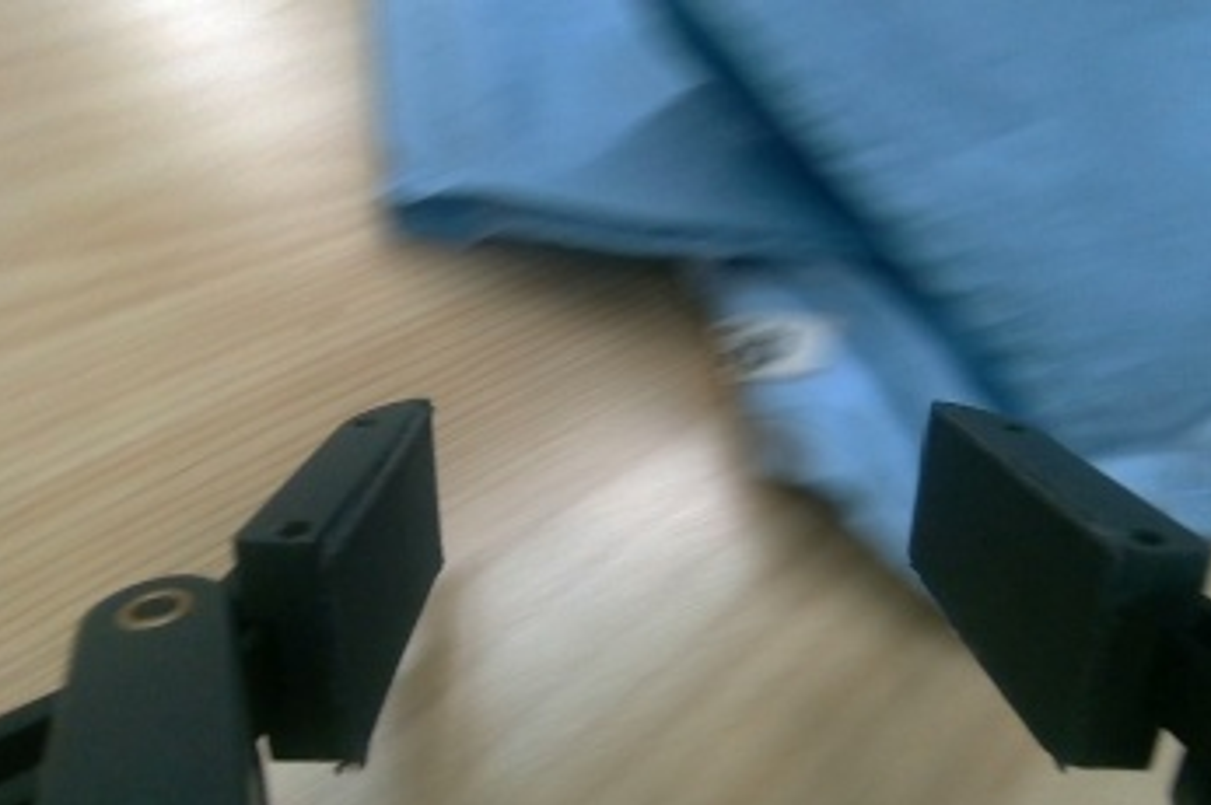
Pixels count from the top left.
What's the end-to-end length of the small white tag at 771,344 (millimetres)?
About 22 mm.

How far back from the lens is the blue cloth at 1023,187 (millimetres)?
About 142 mm.

